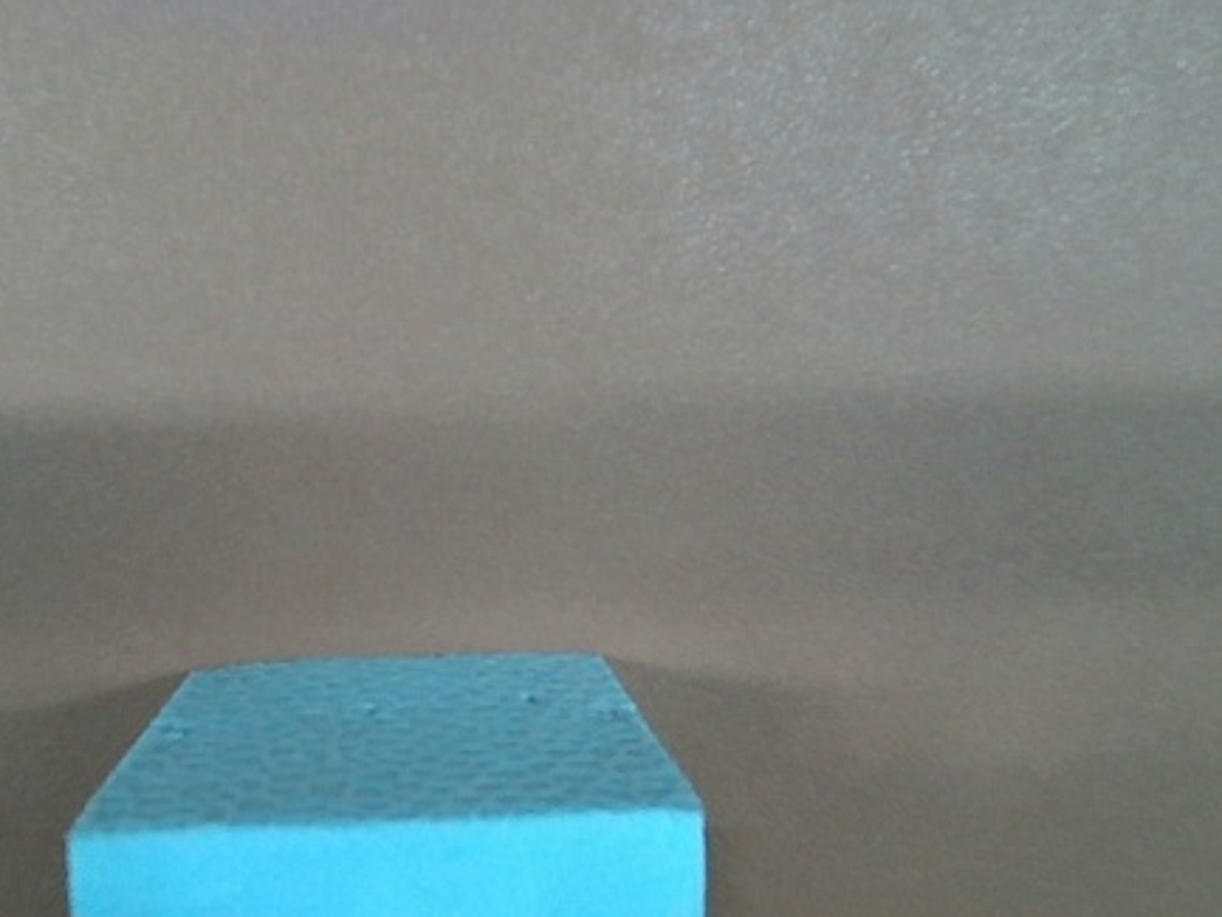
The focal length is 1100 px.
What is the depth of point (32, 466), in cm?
15.1
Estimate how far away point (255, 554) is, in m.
0.154
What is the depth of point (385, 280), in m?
0.150
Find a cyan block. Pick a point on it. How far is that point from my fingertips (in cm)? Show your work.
Where the fingertips would meet: at (411, 862), depth ≈ 16.4 cm
Cyan block: at (373, 847), depth ≈ 9.6 cm
Ahead = object depth - fingertip depth = 9.6 - 16.4 = -6.8 cm
Right of the fingertips ≈ 0.1 cm
Down from the fingertips ≈ -2.6 cm
Total distance = √(ahead² + right² + down²) = √((-6.8)² + 0.1² + (-2.6)²) = 7.3 cm
